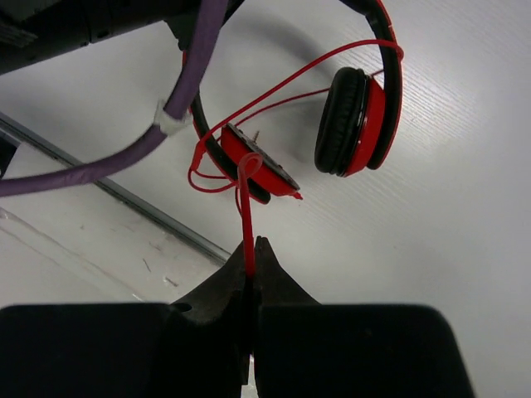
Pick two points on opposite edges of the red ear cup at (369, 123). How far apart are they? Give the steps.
Real size ~ 7.0 cm
Opposite edges: (355, 172), (380, 87)
Size in pixels = sqrt((380 - 355)**2 + (172 - 87)**2) = 89 px
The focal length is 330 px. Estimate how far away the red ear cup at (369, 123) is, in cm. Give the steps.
Depth = focal length * real size / size in pixels = 330 * 7.0 / 89 = 26.0 cm
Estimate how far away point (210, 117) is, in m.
0.364
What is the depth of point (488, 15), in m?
0.333
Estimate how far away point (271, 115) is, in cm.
36.1
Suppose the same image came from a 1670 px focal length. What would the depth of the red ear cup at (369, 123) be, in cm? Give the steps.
Depth = focal length * real size / size in pixels = 1670 * 7.0 / 89 = 131.3 cm
